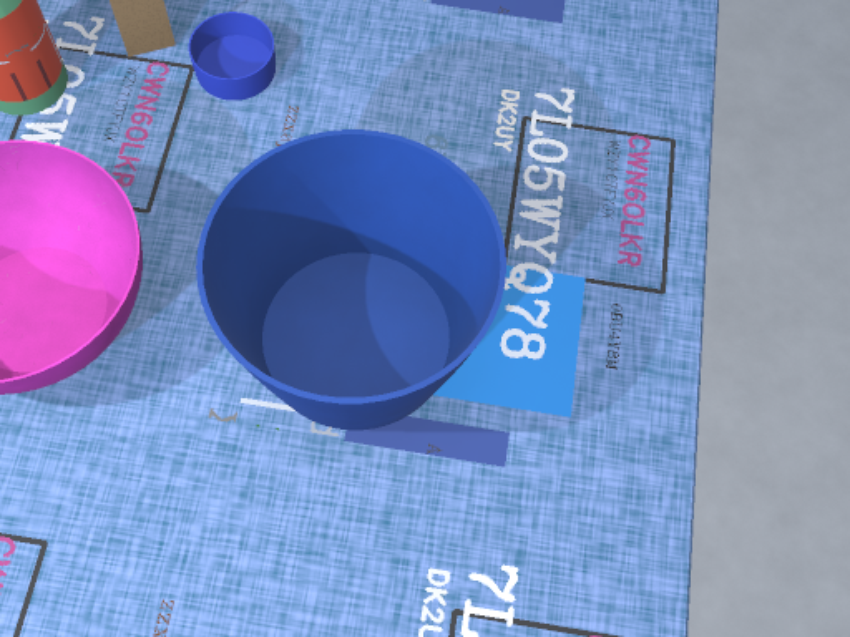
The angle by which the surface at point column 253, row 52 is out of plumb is 90 degrees.
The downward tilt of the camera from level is 65 degrees.
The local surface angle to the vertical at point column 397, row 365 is 90 degrees.
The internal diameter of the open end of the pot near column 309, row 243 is 15.6 centimetres.
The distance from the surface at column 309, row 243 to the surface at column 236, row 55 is 17.2 centimetres.
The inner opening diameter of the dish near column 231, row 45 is 5.5 centimetres.
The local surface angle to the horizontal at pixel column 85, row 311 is 0 degrees.
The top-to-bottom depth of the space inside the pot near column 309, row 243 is 10.1 centimetres.
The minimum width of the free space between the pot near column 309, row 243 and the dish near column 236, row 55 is 12.8 centimetres.
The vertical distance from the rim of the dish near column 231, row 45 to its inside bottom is 2.2 centimetres.
